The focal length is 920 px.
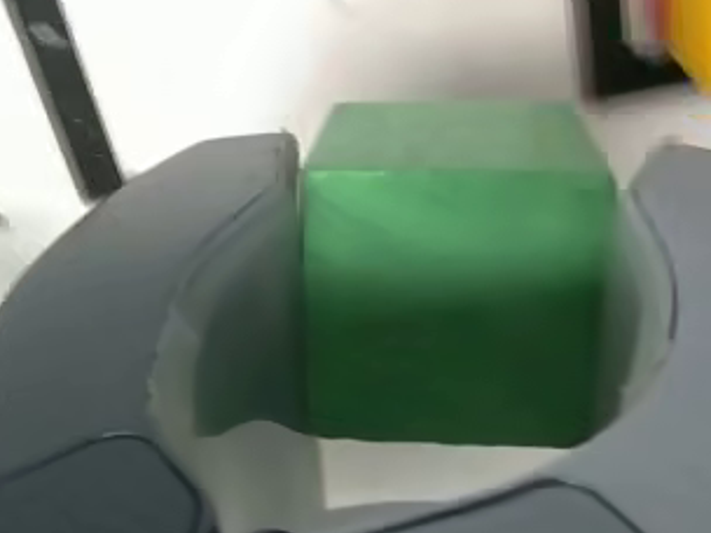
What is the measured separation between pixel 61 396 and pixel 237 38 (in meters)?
0.246

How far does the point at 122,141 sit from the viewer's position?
1.083 ft

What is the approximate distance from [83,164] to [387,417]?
0.251 meters

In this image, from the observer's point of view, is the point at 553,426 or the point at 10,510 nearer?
the point at 10,510

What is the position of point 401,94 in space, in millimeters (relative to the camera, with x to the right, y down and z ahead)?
(15, -60, 315)

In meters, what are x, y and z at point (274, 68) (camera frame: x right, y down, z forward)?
(-0.028, -0.068, 0.313)

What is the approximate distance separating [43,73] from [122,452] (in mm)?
275

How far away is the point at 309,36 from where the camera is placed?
0.306m

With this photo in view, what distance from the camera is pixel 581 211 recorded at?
10.4 cm

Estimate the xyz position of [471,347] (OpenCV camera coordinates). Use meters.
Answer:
(0.014, 0.010, 0.111)

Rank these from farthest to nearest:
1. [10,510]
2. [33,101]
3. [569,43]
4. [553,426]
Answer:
[33,101] > [569,43] > [553,426] > [10,510]

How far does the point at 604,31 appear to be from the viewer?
0.300 metres

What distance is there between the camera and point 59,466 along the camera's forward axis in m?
0.073

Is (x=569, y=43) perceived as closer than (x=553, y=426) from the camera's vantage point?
No

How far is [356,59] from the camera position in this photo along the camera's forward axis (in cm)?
31.0

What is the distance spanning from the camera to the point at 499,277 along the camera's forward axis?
0.107m

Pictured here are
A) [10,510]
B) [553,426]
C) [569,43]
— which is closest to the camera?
[10,510]

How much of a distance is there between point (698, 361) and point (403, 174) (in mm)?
42

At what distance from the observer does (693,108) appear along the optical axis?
0.312m

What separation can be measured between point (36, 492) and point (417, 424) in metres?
0.056

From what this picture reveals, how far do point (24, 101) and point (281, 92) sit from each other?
95mm

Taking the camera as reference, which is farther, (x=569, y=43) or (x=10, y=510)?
(x=569, y=43)

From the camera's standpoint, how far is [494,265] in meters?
0.107
